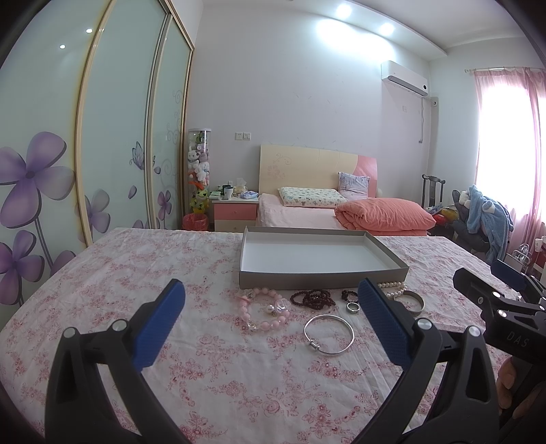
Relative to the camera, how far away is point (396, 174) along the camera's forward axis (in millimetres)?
2514

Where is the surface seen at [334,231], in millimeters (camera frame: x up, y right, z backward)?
(-23, 161, -530)

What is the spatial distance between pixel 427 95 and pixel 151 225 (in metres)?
3.923

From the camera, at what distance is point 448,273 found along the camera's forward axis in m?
0.375

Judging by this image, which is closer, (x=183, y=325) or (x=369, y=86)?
(x=183, y=325)

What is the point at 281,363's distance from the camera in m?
0.196

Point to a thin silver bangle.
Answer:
(328,334)

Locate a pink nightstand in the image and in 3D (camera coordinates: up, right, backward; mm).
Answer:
[235, 212], at (105, -362, -2067)

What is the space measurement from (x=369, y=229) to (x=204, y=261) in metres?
1.168

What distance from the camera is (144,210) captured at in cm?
136.2

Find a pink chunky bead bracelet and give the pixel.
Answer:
(264, 307)

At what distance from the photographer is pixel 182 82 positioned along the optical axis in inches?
67.55

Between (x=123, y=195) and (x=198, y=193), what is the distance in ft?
3.515

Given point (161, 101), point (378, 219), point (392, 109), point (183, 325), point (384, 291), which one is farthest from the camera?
point (392, 109)

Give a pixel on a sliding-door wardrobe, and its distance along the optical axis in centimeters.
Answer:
[102, 137], 75.4 centimeters

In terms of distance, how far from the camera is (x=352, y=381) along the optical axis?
16.7 cm

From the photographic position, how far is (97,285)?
0.861 feet

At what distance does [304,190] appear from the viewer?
220.0 centimetres

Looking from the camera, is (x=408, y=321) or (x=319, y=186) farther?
(x=319, y=186)

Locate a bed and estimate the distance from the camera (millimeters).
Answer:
(301, 216), 1690 millimeters

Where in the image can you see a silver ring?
(352, 307)

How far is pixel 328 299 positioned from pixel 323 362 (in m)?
0.120

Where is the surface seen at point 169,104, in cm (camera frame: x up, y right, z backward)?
(109.0, -94.5, -153.9)
